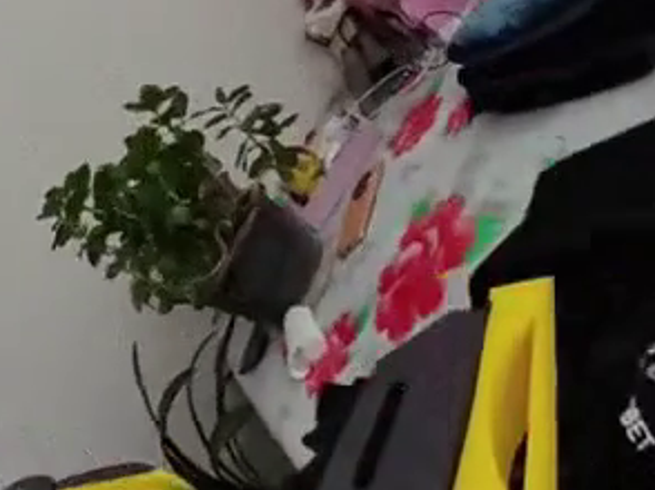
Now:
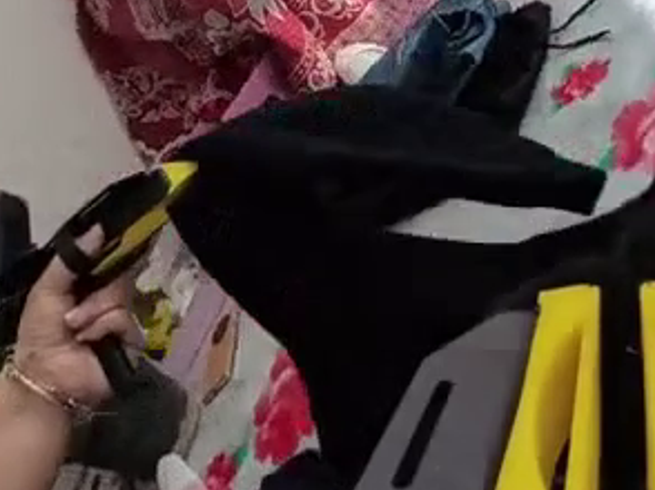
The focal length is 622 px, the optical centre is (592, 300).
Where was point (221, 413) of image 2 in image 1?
[352, 271]
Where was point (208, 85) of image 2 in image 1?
out of view
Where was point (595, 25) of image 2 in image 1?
out of view
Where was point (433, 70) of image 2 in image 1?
out of view
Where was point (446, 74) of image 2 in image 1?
out of view
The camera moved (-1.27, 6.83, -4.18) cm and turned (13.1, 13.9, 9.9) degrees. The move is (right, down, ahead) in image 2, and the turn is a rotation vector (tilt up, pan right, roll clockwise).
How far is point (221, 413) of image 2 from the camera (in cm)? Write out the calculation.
In image 1: (352, 271)
Lens distortion: too large to triangulate
Depth ≈ 92.8 cm
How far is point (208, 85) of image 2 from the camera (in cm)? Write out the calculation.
In image 1: out of view, so can't triangulate
Depth ≈ 130.5 cm
